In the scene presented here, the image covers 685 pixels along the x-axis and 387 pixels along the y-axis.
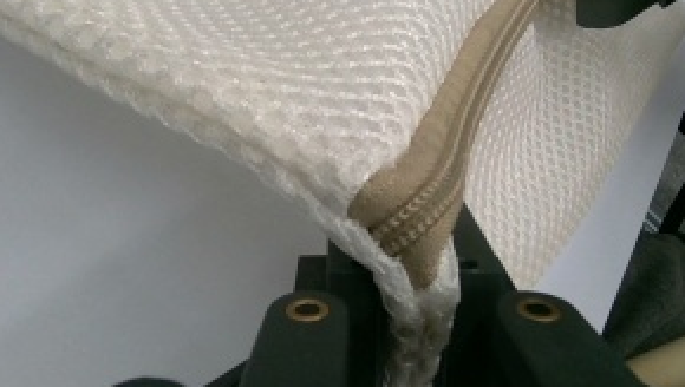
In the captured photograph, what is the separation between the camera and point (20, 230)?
11.4 centimetres

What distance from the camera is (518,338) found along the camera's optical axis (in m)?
0.062

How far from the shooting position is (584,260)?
16.6 cm

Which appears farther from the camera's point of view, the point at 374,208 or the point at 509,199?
the point at 509,199

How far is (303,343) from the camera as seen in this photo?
0.062m

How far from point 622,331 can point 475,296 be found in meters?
0.212

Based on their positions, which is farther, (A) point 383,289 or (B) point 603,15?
(B) point 603,15

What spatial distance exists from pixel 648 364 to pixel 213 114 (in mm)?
241

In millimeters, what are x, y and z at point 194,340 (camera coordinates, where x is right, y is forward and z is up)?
(-34, 116, -34)

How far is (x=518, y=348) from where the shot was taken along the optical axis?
0.198 feet

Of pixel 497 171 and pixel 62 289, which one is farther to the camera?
pixel 497 171

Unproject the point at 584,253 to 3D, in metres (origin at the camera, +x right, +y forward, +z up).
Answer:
(0.080, 0.168, -0.020)

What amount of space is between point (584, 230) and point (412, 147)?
0.115 metres

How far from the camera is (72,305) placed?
111 millimetres

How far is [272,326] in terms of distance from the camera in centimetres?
6.6

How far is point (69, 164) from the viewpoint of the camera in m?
0.125

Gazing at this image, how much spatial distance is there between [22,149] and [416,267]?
0.102 m
